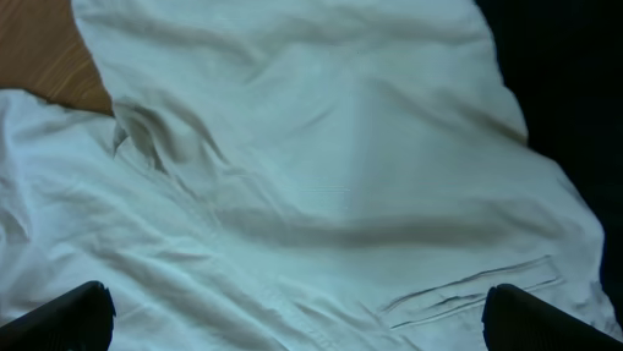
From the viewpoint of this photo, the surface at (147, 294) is 43.3 cm away.
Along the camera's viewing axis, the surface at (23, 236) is 46.0 cm out.
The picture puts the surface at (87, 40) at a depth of 36.7 cm.
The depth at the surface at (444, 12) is 28.2 cm.
